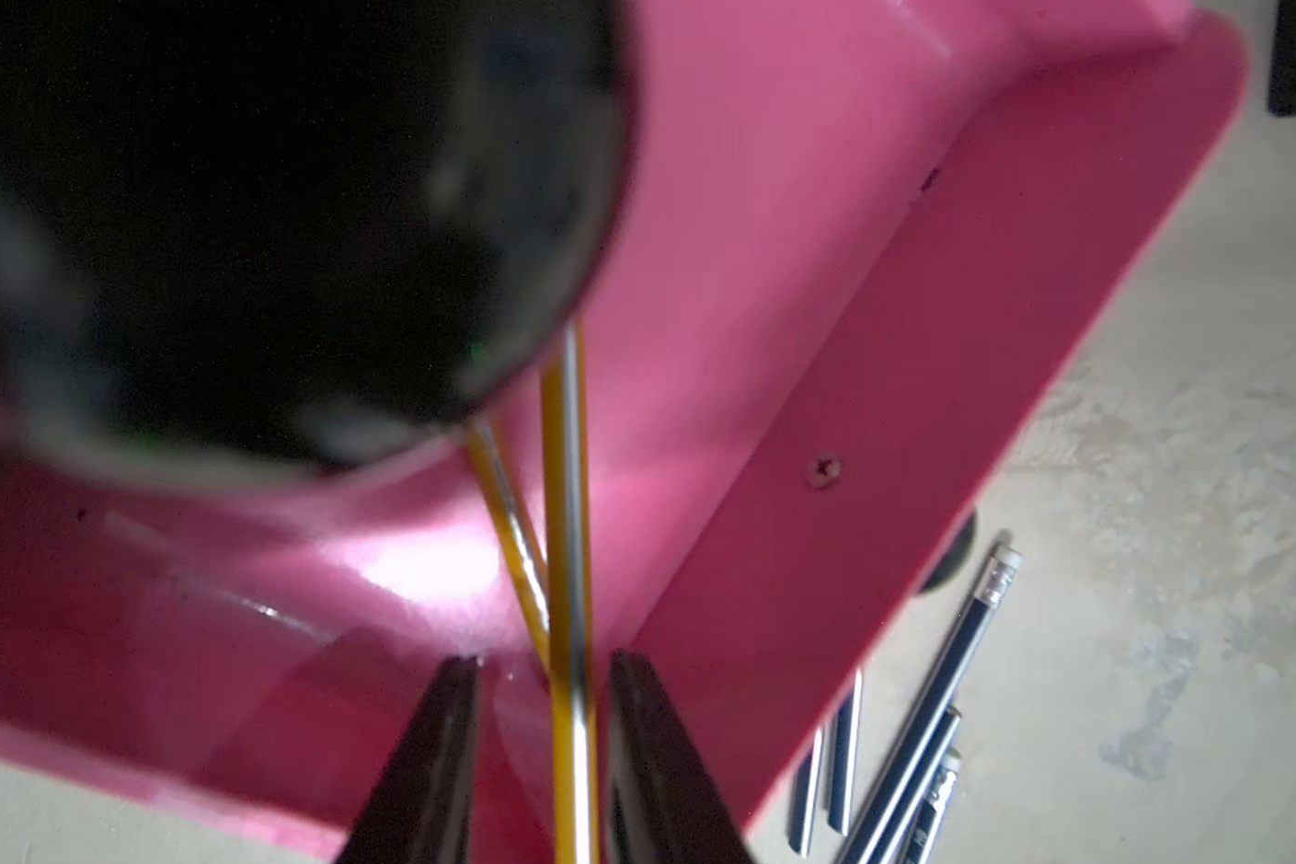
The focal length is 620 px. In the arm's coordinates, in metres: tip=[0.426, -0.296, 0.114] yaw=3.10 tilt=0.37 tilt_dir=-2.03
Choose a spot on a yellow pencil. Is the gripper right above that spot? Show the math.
Yellow pencil: at (580, 765)
Going straight down, the gripper lands at: (550, 658)
Offset right in the image ≈ 0.006 m
Offset up in the image ≈ -0.017 m
Image right, in the arm's axes = (cos(yaw), sin(yaw)) = (cos(3.10), sin(3.10)) = (-0.999, 0.042)
Image up, in the arm's axes = (-sin(yaw), cos(yaw)) = (-0.042, -0.999)
Move = offset right · image right + offset up · image up = 0.006 · (-0.999, 0.042) + (-0.017) · (-0.042, -0.999) = (-0.005, 0.017) m
Goal = tip + move = (0.426, -0.296) + (-0.005, 0.017) = (0.421, -0.279) m
Length of the move = √((-0.005)² + 0.017²) = 0.018 m
Lined up (within 0.02 m)? 0.018 < 0.02, so yes
